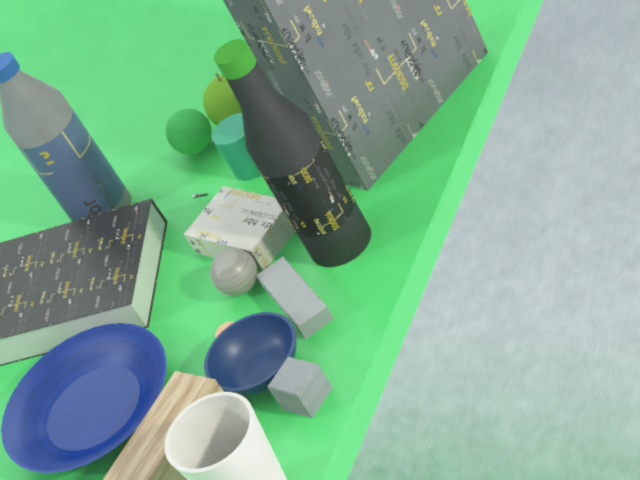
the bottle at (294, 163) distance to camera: 1.3 m
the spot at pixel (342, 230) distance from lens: 1.4 m
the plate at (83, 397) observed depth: 1.4 m
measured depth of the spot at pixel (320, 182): 1.3 m
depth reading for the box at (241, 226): 1.4 m
